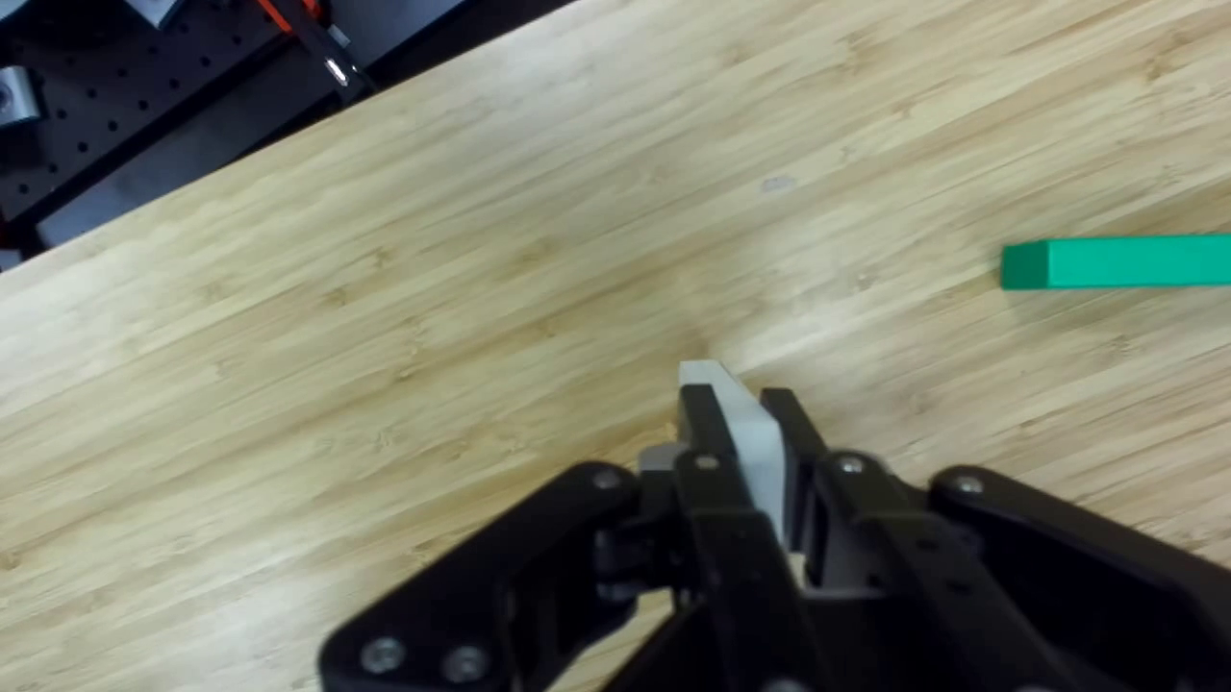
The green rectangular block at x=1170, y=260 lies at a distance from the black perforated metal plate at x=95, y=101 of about 57.7 centimeters.
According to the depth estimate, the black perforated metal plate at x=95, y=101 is 45.9 centimeters from the camera.
